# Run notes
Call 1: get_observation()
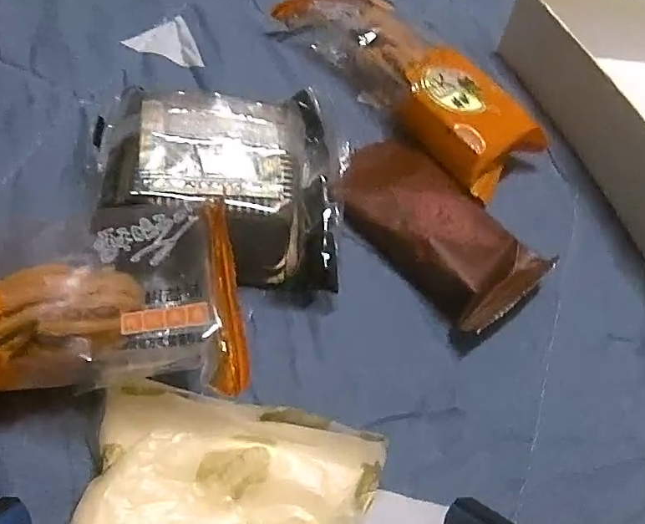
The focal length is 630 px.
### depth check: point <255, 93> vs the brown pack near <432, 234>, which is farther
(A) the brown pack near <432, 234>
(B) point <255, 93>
(B) point <255, 93>

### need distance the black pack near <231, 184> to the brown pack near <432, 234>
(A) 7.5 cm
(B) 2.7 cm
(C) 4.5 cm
(A) 7.5 cm

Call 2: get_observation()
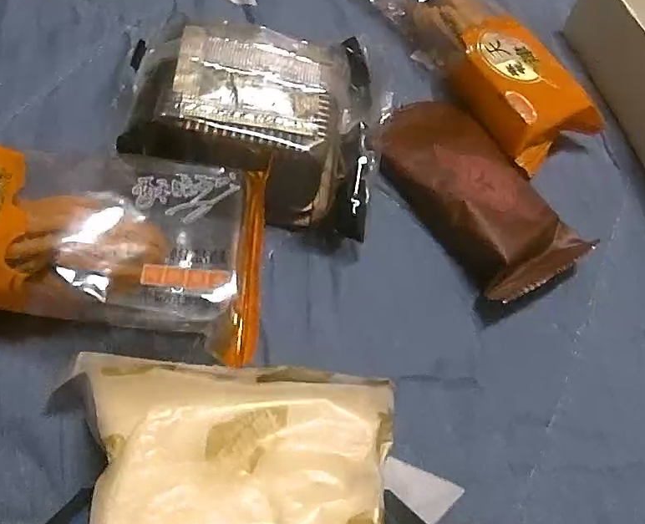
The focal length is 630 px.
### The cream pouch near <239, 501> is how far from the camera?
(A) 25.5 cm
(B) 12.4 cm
(B) 12.4 cm

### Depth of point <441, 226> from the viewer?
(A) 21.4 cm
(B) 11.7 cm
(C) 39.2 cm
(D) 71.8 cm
(A) 21.4 cm

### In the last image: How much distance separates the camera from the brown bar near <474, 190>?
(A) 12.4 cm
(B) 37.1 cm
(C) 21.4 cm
(C) 21.4 cm

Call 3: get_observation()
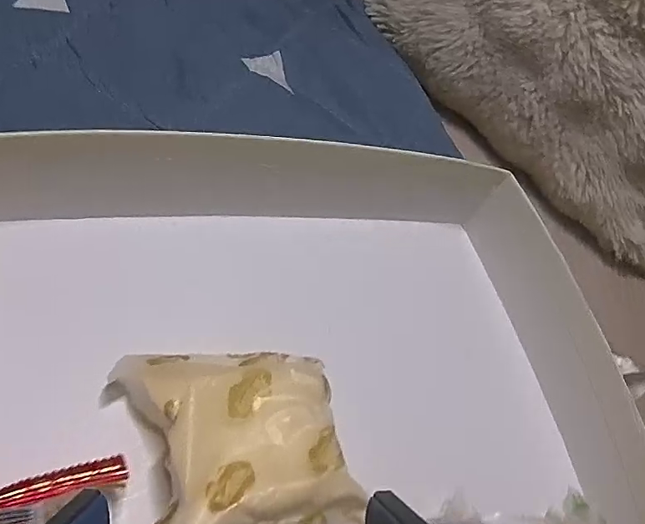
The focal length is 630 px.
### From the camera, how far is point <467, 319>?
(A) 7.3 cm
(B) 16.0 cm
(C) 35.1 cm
(C) 35.1 cm

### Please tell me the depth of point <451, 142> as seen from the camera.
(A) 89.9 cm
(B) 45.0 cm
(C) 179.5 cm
(B) 45.0 cm

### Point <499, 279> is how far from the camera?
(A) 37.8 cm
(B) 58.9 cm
(A) 37.8 cm

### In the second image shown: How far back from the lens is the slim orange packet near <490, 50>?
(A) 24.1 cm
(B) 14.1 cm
(A) 24.1 cm

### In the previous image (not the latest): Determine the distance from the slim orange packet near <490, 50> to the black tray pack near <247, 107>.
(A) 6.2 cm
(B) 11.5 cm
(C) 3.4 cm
(B) 11.5 cm

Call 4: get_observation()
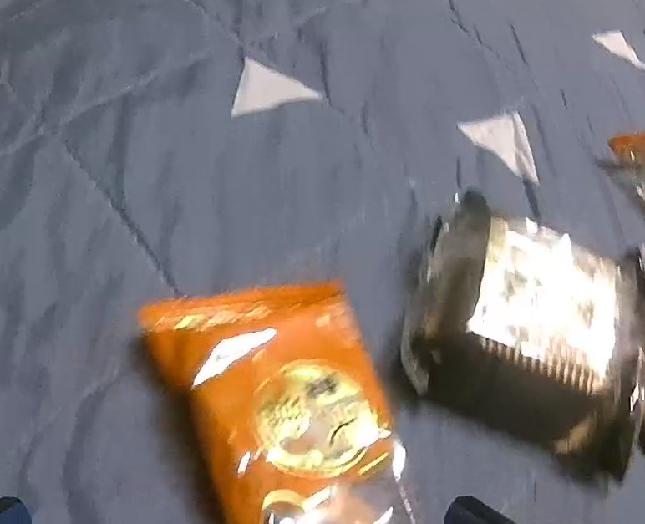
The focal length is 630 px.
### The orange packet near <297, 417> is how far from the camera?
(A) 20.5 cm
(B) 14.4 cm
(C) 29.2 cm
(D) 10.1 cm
(B) 14.4 cm

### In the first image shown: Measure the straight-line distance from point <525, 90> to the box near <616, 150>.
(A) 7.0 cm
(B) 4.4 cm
(A) 7.0 cm

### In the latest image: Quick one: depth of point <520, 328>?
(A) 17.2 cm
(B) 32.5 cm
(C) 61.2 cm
(A) 17.2 cm

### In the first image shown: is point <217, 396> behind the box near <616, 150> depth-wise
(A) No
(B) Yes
(A) No

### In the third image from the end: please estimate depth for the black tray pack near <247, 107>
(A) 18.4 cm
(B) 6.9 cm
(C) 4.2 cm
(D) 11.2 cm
(A) 18.4 cm

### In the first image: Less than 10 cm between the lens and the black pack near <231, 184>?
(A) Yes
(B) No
(B) No

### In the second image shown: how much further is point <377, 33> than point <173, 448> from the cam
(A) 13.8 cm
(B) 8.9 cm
(A) 13.8 cm

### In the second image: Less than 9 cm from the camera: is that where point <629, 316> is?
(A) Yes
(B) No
(B) No

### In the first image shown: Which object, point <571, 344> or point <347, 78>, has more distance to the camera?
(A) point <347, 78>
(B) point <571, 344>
(A) point <347, 78>

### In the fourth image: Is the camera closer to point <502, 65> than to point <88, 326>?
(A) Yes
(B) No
(B) No

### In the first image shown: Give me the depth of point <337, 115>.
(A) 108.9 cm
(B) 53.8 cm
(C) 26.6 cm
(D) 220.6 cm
(C) 26.6 cm

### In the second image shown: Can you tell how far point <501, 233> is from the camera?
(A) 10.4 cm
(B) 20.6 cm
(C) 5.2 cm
(B) 20.6 cm

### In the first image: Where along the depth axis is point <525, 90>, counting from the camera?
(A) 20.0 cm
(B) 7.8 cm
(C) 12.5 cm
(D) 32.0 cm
(D) 32.0 cm

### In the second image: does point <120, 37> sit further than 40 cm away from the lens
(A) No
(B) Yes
(A) No

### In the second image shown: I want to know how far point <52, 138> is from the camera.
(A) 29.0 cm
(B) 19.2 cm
(B) 19.2 cm

